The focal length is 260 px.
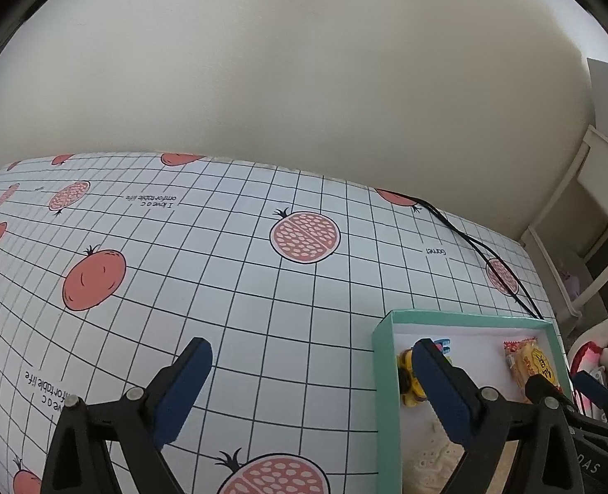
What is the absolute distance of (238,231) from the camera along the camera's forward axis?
0.224 m

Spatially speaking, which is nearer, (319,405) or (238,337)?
(319,405)

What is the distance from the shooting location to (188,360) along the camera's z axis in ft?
0.273

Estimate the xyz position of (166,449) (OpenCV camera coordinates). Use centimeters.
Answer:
(-8.2, 11.5, 9.6)

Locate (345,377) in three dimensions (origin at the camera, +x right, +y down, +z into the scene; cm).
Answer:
(2.7, 8.5, 15.0)

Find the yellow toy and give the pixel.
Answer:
[409,378]

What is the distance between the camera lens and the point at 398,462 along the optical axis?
0.089 m

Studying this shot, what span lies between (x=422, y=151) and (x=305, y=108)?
189 mm

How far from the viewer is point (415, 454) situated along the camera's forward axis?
0.110 metres

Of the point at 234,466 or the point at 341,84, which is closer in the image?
the point at 234,466

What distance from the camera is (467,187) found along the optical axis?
0.373m

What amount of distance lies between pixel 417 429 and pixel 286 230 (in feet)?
0.650

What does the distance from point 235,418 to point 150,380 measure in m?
0.060

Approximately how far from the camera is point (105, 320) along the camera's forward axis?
0.141 m

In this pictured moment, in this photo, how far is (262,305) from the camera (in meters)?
0.178

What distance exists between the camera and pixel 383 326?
15.7 cm

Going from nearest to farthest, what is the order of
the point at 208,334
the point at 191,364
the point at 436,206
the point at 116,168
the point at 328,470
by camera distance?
1. the point at 191,364
2. the point at 328,470
3. the point at 208,334
4. the point at 116,168
5. the point at 436,206

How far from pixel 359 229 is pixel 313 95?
0.212 metres
